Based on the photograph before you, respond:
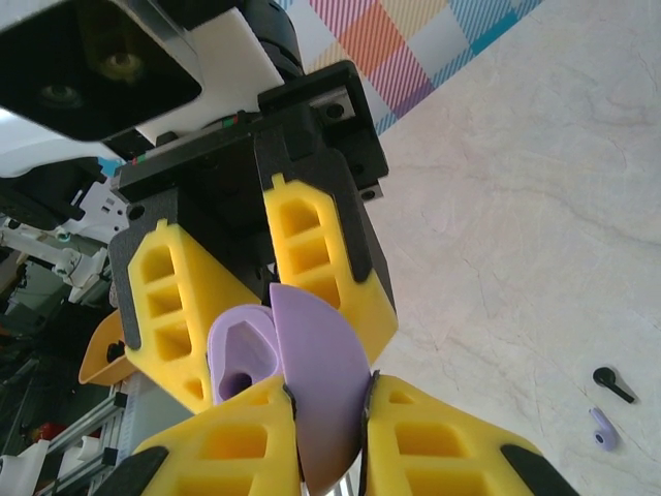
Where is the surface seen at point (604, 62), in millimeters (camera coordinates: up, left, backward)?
(234, -349, -503)

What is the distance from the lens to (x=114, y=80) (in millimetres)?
93

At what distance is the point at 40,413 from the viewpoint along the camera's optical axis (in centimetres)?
270.0

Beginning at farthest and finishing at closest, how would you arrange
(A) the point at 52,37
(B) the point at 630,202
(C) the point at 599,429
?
(B) the point at 630,202, (C) the point at 599,429, (A) the point at 52,37

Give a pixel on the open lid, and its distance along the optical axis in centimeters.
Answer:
(320, 382), 8.1 centimeters

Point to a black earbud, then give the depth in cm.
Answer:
(609, 383), 33.2 cm

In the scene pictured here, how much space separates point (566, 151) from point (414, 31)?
0.36 meters

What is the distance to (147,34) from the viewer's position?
8.2 centimetres

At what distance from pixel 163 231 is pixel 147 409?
78.6cm

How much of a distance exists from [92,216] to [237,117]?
0.36 meters

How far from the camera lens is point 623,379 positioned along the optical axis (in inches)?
13.13

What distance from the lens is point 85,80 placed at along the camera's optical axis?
0.09 m

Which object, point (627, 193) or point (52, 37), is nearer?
point (52, 37)

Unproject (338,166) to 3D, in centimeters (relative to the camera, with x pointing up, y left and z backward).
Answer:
(2.3, -0.4, -11.4)

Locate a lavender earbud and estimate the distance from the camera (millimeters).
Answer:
[604,427], 323 millimeters

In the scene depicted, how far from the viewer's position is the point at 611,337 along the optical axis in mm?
353

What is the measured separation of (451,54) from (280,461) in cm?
80.8

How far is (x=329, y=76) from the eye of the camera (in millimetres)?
130

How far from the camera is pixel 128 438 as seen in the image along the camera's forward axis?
768mm

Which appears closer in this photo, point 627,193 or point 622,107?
point 627,193
